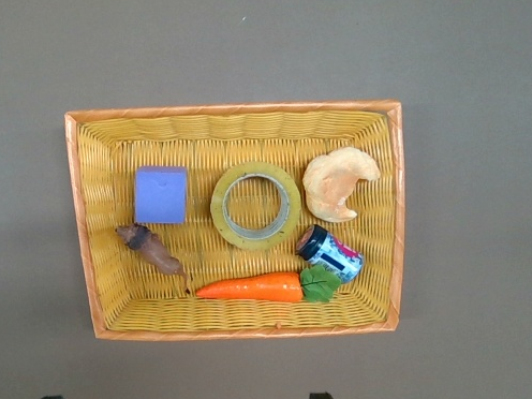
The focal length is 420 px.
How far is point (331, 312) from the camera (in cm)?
54.8
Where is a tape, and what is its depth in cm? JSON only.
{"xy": [224, 205], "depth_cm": 52.2}
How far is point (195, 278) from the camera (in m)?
0.57
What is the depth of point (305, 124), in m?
0.50
